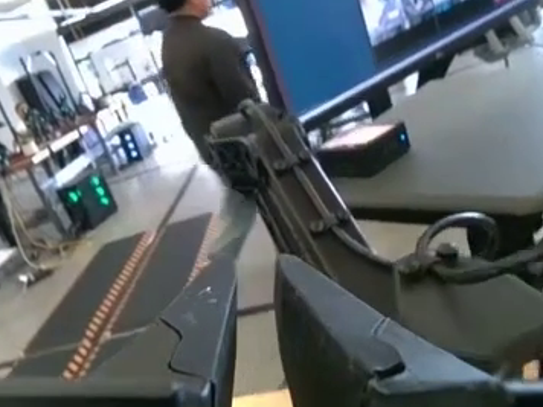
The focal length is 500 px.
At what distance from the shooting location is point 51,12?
4904 mm

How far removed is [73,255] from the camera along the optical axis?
393.3 cm

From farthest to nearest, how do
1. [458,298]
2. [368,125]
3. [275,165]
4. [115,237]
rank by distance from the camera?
[115,237] → [368,125] → [275,165] → [458,298]

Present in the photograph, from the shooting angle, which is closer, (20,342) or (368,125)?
(368,125)

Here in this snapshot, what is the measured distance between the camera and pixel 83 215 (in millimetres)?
4508

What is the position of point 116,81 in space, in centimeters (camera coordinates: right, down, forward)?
(-168.5, -132.6, 518.7)

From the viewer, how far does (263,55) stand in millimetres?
666

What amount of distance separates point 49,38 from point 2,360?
11.536 ft

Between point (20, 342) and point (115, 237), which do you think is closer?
point (20, 342)

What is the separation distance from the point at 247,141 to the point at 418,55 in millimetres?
524

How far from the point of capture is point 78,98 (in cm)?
502.3

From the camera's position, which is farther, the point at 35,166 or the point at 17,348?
the point at 35,166

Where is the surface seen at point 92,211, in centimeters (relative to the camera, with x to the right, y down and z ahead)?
(-170.7, 7.3, 452.8)

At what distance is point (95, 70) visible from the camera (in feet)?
16.680

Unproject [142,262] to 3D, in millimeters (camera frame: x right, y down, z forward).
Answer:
(-900, 414, 3358)

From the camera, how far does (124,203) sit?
4823 millimetres

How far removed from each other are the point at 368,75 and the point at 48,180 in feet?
14.236

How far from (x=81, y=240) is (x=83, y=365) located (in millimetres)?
2007

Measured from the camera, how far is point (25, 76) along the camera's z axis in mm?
4797

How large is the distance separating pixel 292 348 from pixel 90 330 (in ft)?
9.630

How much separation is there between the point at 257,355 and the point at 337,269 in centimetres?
196.0

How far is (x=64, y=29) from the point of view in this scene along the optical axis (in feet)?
16.263

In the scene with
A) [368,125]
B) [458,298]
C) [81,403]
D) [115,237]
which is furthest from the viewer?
[115,237]
